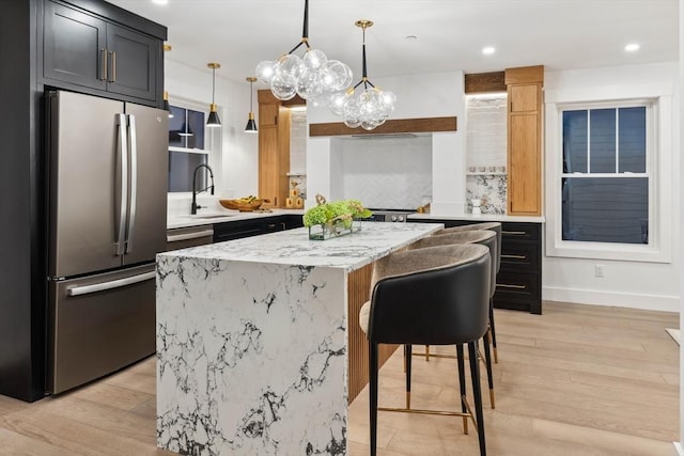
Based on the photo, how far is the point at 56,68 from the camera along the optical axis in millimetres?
2891

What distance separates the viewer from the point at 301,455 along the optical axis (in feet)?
6.59

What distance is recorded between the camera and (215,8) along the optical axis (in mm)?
3500

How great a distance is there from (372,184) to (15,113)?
3.95 m

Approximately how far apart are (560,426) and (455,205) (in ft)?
10.2

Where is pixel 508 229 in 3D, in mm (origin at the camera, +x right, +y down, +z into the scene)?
(1622, 10, 4867)

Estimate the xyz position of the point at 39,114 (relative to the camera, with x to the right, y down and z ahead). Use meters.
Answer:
(-1.70, -0.64, 2.80)

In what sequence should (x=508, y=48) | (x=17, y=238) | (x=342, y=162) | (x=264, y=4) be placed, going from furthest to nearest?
(x=342, y=162) → (x=508, y=48) → (x=264, y=4) → (x=17, y=238)

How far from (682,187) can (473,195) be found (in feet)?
11.4

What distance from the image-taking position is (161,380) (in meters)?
2.27

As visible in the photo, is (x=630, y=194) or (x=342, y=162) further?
(x=342, y=162)

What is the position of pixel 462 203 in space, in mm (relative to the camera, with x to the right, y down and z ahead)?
(1286, -263, 5336)

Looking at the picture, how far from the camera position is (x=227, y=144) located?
5.75 meters

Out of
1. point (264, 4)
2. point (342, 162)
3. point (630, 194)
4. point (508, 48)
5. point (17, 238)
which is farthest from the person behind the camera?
point (342, 162)

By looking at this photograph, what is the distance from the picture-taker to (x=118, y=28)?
3307mm

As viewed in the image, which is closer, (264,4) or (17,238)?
(17,238)

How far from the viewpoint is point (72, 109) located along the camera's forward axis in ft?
9.39

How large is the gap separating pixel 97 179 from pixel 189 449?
1.70 metres

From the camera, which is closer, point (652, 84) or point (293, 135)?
point (652, 84)

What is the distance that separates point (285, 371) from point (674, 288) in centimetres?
454

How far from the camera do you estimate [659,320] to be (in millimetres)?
4523

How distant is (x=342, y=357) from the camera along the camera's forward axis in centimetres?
192

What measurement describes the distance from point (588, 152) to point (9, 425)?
216 inches
